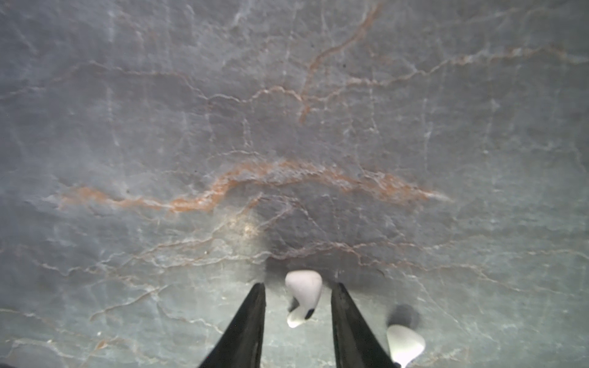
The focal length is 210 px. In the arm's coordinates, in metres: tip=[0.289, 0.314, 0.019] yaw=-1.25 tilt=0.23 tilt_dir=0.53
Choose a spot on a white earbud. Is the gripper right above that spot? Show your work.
White earbud: at (303, 281)
Going straight down, the gripper lands at: (297, 293)
Error right in the picture ~ 0.003 m
Error up in the picture ~ 0.004 m
Picture right, in the arm's axes = (cos(yaw), sin(yaw)) = (cos(-1.25), sin(-1.25)) = (0.315, -0.949)
Picture up, in the arm's axes = (-sin(yaw), cos(yaw)) = (0.949, 0.315)
Move = error right * picture right + error up * picture up = 0.003 * (0.315, -0.949) + 0.004 * (0.949, 0.315) = (0.005, -0.002) m
Goal = tip + move = (0.289, 0.314) + (0.005, -0.002) = (0.294, 0.312) m
Distance to move = sqrt(0.005**2 + (-0.002)**2) = 0.005 m
Lined up (within 0.02 m)? 0.005 < 0.02, so yes
